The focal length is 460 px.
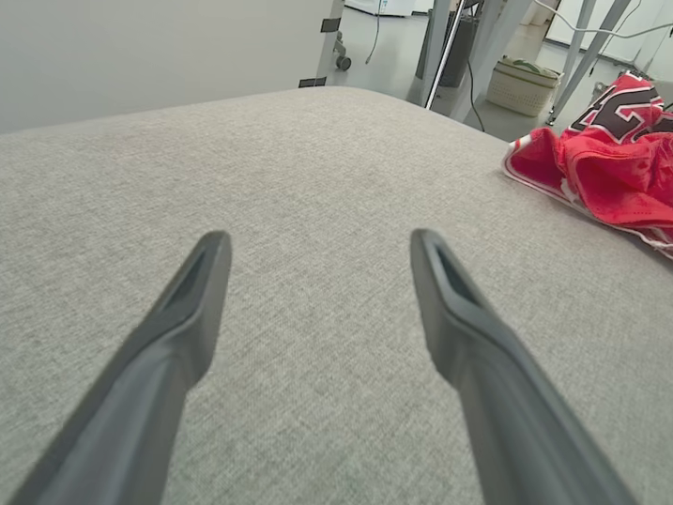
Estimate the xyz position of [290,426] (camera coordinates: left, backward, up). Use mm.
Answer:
(14, -138, -51)

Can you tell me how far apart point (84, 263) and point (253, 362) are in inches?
3.02

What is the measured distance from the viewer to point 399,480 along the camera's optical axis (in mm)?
135

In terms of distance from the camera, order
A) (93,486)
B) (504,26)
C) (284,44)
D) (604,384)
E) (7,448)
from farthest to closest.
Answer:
1. (504,26)
2. (284,44)
3. (604,384)
4. (7,448)
5. (93,486)

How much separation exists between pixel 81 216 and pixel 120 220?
0.65 inches

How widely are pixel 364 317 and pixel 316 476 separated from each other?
0.230 ft

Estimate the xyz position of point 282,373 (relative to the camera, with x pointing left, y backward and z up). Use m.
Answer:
(0.018, -0.152, -0.039)

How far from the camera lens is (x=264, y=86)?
673 mm

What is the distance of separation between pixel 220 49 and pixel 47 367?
0.539 m

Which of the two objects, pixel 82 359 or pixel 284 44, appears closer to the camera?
pixel 82 359

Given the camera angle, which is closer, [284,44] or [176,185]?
[176,185]

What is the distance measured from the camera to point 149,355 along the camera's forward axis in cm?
7.1

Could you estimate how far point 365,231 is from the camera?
24.4cm

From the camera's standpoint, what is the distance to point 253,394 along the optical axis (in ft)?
0.467

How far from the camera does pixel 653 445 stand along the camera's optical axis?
182mm

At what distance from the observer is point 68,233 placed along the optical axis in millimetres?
179

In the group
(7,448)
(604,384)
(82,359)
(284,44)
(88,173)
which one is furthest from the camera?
(284,44)

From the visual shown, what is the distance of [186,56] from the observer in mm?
540

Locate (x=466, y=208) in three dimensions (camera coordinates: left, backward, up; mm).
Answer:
(-85, -308, 29)

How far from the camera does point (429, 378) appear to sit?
0.171 m

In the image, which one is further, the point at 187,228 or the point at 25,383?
the point at 187,228

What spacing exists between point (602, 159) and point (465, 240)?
14.3 centimetres

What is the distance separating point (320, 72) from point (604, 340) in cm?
64.6
